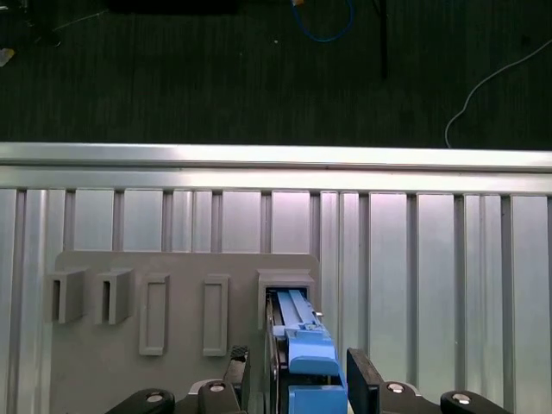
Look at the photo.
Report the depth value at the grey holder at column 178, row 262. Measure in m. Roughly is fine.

about 0.26m

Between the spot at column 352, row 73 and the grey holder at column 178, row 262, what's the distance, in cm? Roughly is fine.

about 105cm

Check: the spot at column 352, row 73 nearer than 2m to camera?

yes

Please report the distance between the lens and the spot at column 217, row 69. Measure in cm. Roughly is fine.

about 111cm

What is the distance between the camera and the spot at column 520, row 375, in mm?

about 275mm

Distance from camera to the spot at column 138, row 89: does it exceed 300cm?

no

